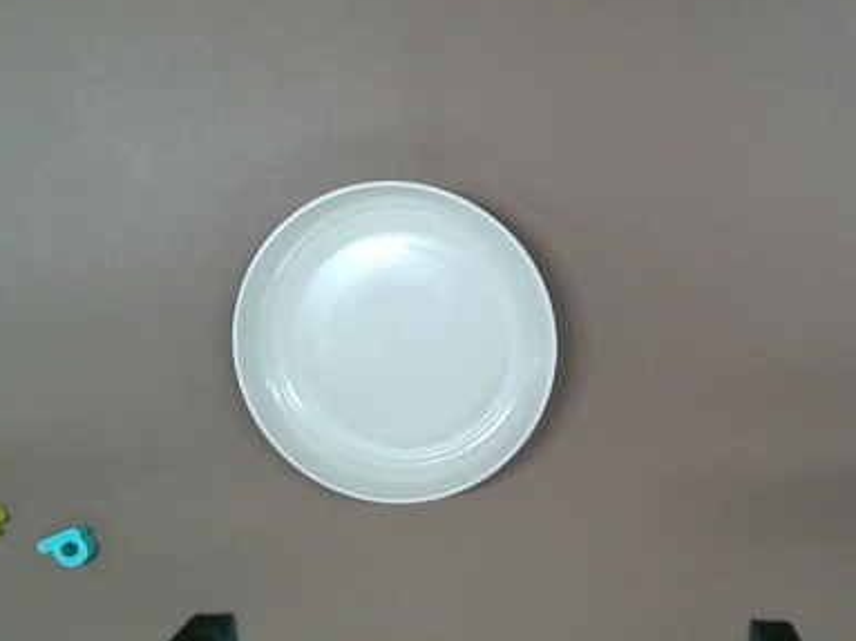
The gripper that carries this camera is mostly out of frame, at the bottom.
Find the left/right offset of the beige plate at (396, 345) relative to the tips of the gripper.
87 millimetres to the left, more or less.
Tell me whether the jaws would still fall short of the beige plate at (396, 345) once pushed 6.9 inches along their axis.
yes
